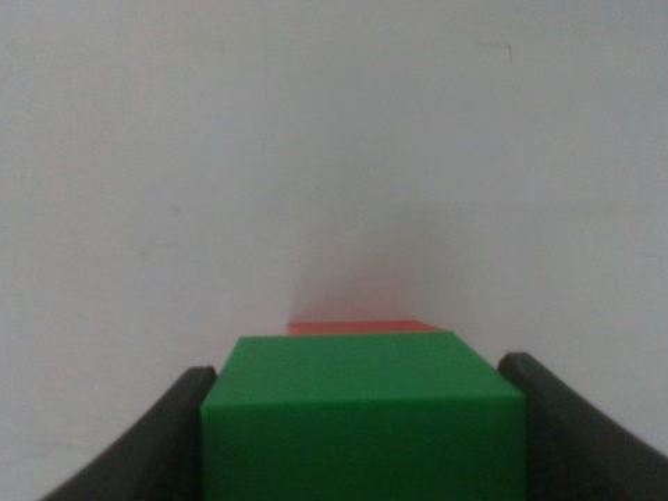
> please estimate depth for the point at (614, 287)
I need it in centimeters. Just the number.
24
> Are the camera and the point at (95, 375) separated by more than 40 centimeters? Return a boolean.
false
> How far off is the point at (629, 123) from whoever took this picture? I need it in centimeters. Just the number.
25
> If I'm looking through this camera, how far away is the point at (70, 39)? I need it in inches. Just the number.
9
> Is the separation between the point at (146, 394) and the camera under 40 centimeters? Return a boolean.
true
